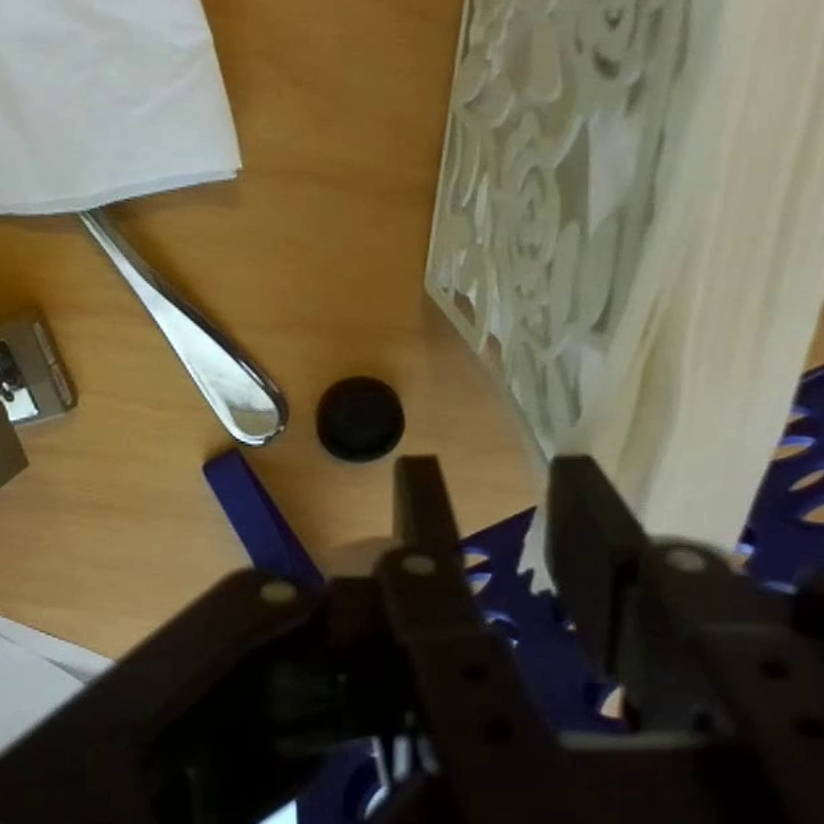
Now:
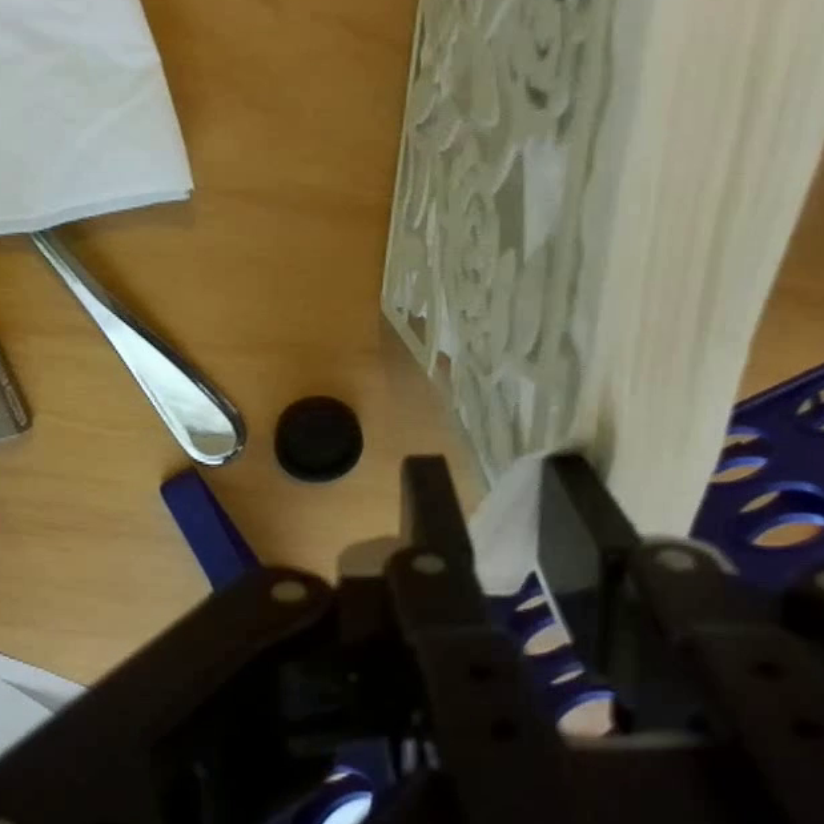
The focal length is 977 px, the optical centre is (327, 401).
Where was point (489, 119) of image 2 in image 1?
[549, 92]
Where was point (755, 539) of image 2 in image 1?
[805, 517]
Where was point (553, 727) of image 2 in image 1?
on the gripper
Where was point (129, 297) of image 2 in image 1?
[175, 277]
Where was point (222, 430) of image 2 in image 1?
[265, 410]
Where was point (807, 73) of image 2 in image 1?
out of view
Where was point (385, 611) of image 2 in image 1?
on the gripper
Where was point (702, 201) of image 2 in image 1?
[780, 167]
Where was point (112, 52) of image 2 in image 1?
[164, 30]
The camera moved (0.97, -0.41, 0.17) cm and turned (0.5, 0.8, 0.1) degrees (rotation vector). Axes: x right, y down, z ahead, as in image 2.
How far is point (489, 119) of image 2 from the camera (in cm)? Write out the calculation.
Match in image 1: (549, 92)
Lens distortion: small
Corrected for the turn = (549, 92) rotated by (-0.5, -0.8, -0.1) degrees = (534, 102)
Parallax in x = 534 − 489 = 45 px
Pixels from centre = 534 − 327 = 207 px
Depth = (focal length × move right − pixels from centre × move ahead) ÷ parallax = (977 × 0.97 − 207 × 0.17) ÷ 45 = (947.69 − 35.19) ÷ 45 = 912.5 ÷ 45 = 20.3 cm
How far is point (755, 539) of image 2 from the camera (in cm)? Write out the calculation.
Match in image 1: (805, 517)
Lens distortion: small
Corrected for the turn = (805, 517) rotated by (-0.5, -0.8, -0.1) degrees = (789, 524)
Parallax in x = 789 − 755 = 34 px
Pixels from centre = 789 − 327 = 462 px
Depth = (focal length × move right − pixels from centre × move ahead) ÷ parallax = (977 × 0.97 − 462 × 0.17) ÷ 34 = (947.69 − 78.54) ÷ 34 = 869.15 ÷ 34 = 25.6 cm
